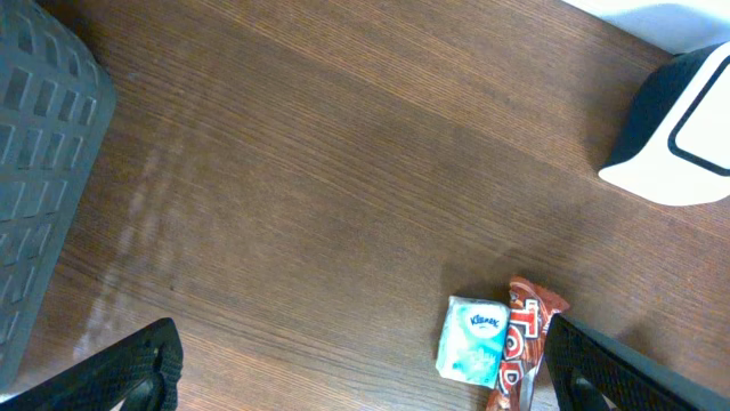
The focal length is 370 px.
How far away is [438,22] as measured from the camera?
0.35 meters

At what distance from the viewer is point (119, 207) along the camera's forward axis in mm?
335

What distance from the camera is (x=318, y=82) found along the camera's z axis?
1.128 feet

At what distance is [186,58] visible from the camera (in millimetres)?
334

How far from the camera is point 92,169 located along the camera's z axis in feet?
1.09

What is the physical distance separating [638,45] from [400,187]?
27.6 cm

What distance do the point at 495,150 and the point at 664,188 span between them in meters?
0.15

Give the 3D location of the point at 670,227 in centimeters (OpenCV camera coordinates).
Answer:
(31.0, 2.2, 37.4)

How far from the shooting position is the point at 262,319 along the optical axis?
349mm

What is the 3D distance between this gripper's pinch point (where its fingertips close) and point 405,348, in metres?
0.29

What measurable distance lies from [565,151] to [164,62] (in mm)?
388

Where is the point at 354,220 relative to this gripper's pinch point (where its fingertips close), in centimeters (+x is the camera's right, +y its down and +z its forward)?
(-1.1, -2.0, 25.6)

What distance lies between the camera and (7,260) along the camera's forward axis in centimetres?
25.4

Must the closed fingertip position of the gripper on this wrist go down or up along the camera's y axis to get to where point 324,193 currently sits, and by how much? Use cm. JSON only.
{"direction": "up", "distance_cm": 4.6}

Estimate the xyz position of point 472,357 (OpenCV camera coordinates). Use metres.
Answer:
(0.095, 0.136, 0.332)

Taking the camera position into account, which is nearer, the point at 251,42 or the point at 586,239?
the point at 251,42

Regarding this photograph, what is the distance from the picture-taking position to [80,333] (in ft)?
1.10

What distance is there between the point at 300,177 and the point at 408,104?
12.3 cm

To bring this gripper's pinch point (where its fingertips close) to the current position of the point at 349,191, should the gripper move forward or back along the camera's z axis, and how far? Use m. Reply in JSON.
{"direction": "forward", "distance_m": 0.255}

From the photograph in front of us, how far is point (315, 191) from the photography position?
348mm

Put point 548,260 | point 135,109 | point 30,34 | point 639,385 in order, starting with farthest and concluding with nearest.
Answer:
1. point 548,260
2. point 135,109
3. point 30,34
4. point 639,385

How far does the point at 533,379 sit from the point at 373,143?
267 millimetres

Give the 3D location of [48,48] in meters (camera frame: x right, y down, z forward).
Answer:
(-0.200, -0.099, 0.230)

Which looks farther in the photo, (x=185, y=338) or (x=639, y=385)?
(x=185, y=338)

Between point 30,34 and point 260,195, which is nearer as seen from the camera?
point 30,34

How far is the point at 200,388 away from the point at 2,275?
0.18 metres

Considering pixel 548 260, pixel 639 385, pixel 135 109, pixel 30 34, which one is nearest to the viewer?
pixel 639 385
